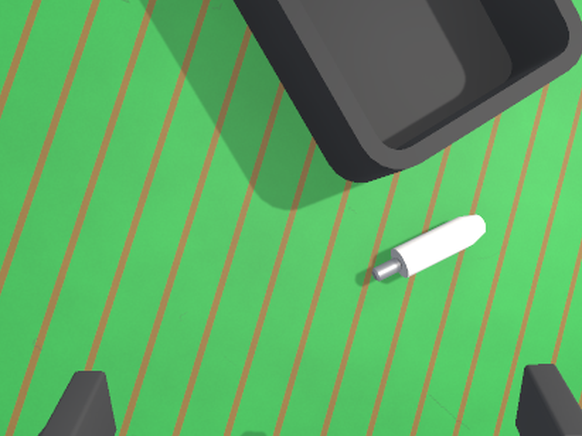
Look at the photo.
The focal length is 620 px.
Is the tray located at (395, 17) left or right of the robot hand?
Right.

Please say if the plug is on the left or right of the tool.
Right.

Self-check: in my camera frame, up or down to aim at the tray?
Up.

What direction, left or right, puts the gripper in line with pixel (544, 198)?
Right.

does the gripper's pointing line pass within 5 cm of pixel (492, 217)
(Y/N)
N.

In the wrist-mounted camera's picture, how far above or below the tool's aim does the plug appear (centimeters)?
0.8 cm up.

